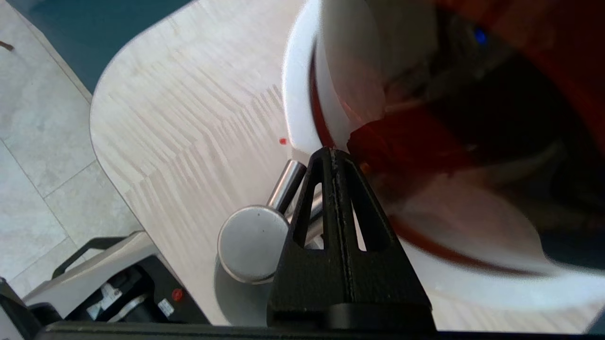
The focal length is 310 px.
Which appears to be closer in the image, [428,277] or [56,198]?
[428,277]

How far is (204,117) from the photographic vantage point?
398 mm

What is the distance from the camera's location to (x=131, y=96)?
40.8 centimetres

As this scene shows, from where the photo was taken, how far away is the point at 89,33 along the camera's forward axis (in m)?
0.833

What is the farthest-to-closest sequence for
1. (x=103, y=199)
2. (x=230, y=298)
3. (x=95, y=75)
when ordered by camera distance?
(x=103, y=199) → (x=95, y=75) → (x=230, y=298)

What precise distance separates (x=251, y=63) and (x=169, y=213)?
226 millimetres

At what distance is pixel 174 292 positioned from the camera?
82.9 centimetres

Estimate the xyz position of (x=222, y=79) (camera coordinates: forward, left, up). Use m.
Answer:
(0.414, 0.111, 0.123)

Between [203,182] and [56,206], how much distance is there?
1.148 metres

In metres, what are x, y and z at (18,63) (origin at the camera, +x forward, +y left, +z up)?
(1.347, 1.272, 0.475)

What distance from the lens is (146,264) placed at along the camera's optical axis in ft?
2.843

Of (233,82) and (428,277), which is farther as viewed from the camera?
(233,82)

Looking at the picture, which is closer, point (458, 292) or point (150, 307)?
point (458, 292)

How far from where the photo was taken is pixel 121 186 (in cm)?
37.4

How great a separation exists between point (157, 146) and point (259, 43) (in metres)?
0.200

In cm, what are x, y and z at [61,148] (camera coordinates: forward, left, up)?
(122.1, 98.1, 8.7)

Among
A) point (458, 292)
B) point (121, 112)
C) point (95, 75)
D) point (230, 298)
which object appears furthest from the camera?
point (95, 75)

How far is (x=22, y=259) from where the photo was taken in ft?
3.610

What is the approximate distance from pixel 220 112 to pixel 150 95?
101 millimetres

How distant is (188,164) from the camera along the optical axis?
1.246 ft

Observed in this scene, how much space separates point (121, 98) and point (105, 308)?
71.7 centimetres

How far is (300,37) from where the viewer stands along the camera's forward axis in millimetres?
145

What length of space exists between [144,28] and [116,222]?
708 millimetres
